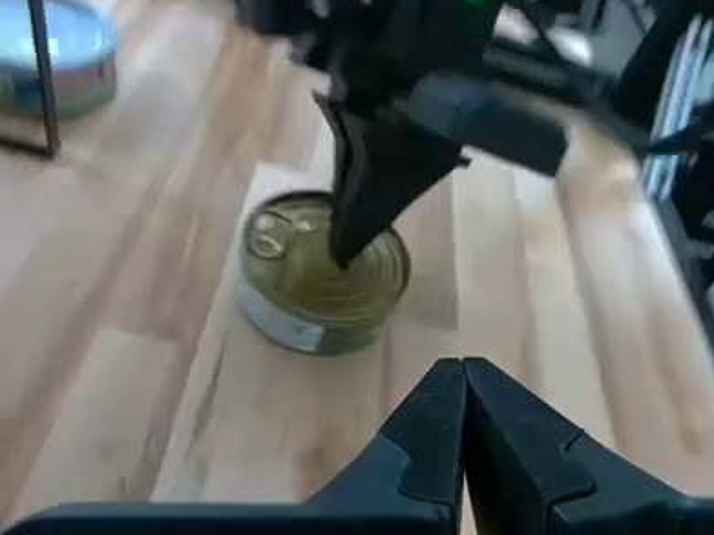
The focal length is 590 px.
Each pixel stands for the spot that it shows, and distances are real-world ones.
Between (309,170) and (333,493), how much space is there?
33.6cm

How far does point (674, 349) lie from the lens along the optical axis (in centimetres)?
35.9

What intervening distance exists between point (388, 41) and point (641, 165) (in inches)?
14.26

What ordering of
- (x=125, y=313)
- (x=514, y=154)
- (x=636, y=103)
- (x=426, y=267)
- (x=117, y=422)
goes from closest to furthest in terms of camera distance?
(x=514, y=154) → (x=117, y=422) → (x=125, y=313) → (x=426, y=267) → (x=636, y=103)

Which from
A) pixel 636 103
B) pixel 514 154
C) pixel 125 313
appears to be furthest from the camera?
pixel 636 103

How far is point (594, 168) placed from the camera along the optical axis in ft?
1.589

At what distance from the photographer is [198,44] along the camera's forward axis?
1.466 ft

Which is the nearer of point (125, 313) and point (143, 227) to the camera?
point (125, 313)

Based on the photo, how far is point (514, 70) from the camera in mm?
531

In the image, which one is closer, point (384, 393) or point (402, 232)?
point (384, 393)

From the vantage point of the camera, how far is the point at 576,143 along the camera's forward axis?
1.660 ft

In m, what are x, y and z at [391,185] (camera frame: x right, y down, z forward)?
(0.017, -0.038, 0.276)

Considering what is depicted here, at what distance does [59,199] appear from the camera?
0.316 meters

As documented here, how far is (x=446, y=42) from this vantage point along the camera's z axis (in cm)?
24.2

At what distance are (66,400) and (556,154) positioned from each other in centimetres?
21.4

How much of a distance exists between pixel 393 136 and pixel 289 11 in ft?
0.212

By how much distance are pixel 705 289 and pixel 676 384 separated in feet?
0.368

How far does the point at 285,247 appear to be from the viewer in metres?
0.290

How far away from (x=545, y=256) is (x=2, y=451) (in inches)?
12.31

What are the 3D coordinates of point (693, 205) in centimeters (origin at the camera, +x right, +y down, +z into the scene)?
(35.9, -6.7, 60.1)

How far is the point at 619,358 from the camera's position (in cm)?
34.2

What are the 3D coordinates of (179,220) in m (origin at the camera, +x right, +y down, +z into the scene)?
(-0.094, -0.025, 0.328)
